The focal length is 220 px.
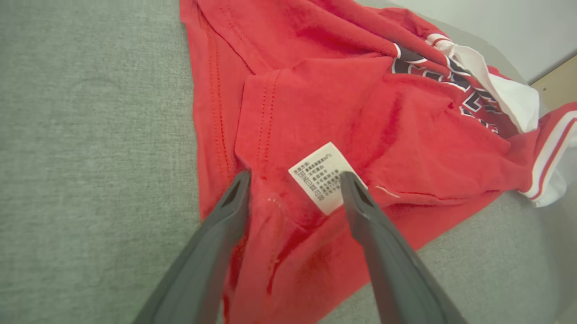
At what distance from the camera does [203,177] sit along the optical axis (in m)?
0.107

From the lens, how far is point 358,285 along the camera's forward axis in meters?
0.112

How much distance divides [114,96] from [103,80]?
0.49 inches

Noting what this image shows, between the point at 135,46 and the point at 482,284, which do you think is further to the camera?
the point at 482,284

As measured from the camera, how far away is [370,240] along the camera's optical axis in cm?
7.5

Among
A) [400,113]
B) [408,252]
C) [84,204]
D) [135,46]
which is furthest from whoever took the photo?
[400,113]

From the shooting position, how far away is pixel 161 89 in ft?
0.388

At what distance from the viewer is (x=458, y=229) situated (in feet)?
0.527

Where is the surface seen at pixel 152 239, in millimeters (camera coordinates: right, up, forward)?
(-60, -30, 93)

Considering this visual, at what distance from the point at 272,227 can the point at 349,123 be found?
82mm

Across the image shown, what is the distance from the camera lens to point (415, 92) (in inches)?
6.84

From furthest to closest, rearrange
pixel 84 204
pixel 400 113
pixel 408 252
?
pixel 400 113
pixel 84 204
pixel 408 252

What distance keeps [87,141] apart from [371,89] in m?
0.168

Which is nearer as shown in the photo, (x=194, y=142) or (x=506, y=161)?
(x=194, y=142)

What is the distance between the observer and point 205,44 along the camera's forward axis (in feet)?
0.414

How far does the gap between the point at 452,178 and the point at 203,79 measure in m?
0.176

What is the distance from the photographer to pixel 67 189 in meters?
0.089

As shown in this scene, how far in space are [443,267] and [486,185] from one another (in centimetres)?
7.4

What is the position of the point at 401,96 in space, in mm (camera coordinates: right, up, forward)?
(87, 58, 167)

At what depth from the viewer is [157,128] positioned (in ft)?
0.361

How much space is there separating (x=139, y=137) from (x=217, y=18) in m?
0.101

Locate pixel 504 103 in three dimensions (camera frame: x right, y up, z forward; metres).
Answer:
(0.204, 0.065, 0.195)

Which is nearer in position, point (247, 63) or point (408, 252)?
point (408, 252)
